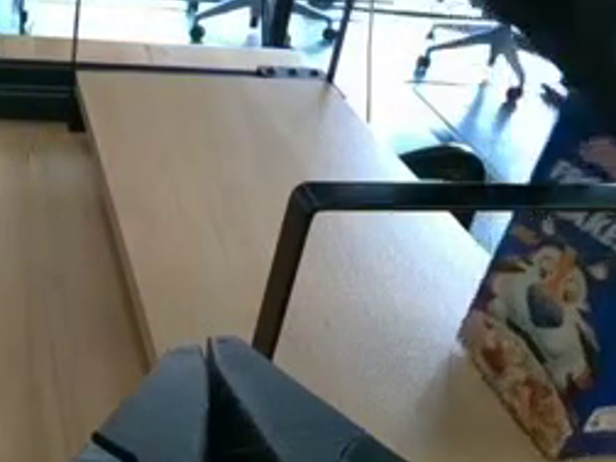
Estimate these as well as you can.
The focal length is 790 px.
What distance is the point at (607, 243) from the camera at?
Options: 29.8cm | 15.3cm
29.8cm

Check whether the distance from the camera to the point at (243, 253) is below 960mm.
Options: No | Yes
Yes

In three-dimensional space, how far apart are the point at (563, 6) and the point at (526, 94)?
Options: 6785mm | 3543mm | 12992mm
3543mm

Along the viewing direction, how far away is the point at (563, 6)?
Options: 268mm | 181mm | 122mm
268mm

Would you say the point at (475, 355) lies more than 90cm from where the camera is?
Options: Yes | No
No

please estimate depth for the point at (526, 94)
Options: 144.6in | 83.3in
144.6in

